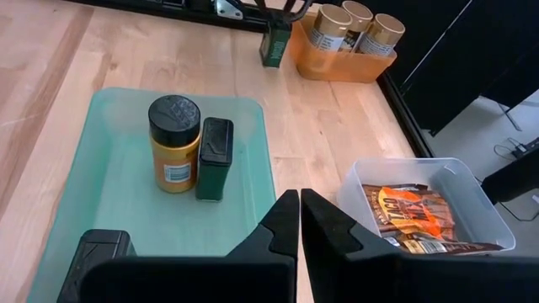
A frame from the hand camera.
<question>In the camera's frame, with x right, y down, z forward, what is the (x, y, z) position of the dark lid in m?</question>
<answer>(-0.085, -0.008, 0.243)</answer>
